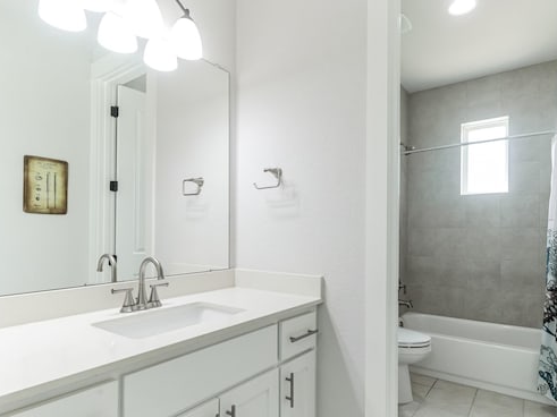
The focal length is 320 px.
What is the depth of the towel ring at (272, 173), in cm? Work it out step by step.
Opposite edges: (253, 183), (282, 183)
Physical size: about 15.1 cm
Size in the image = 282 - 253 = 29 px
Distance = focal length * physical size / size in the image = 320 * 15.1 / 29 = 166.6 cm
